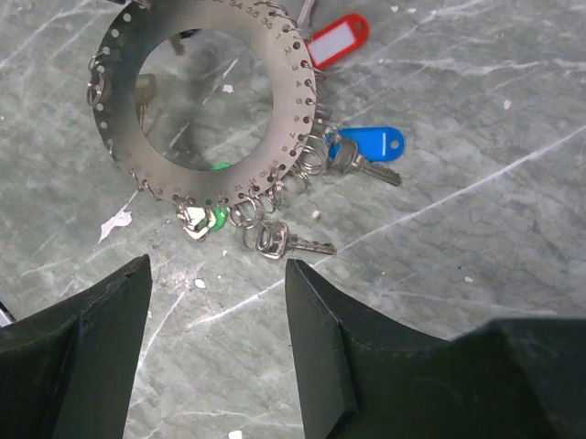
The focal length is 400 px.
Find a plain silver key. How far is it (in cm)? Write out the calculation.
Position in the image: (349, 162)
Edge pixels: (337, 153), (397, 173)
Size in pixels = √((397 − 337)² + (173 − 153)²) = 63 px
Real size ≈ 4.1 cm
Depth = focal length × real size / size in pixels = 400 × 4.1 / 63 = 26.0 cm
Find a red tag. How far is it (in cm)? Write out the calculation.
Position in the image: (341, 37)
Edge pixels: (329, 24), (347, 54)
Size in pixels = √((347 − 329)² + (54 − 24)²) = 35 px
Real size ≈ 2.3 cm
Depth = focal length × real size / size in pixels = 400 × 2.3 / 35 = 26.3 cm
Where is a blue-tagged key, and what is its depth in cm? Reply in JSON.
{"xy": [379, 141], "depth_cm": 25.0}
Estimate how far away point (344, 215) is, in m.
0.260
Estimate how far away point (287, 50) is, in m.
0.234
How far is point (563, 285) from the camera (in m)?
0.223
